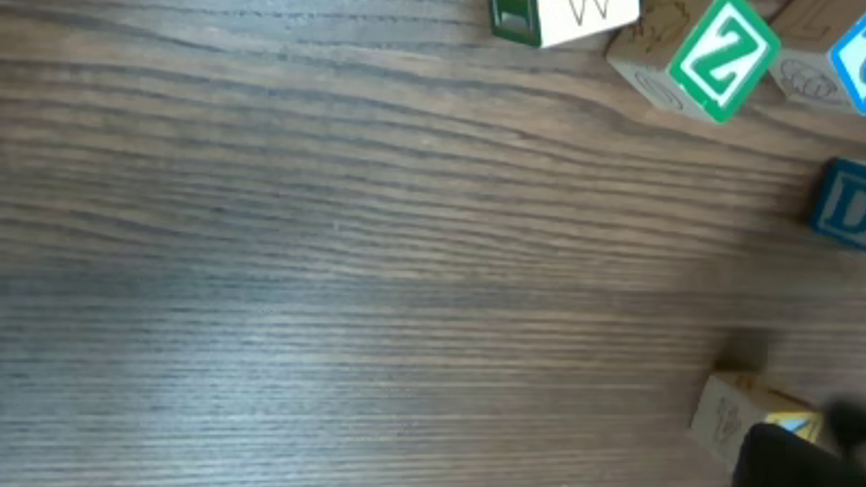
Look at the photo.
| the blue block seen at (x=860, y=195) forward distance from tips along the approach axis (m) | 0.162 |
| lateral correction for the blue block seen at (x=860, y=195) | right |
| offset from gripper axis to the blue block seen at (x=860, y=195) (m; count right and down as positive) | [0.186, 0.035] |
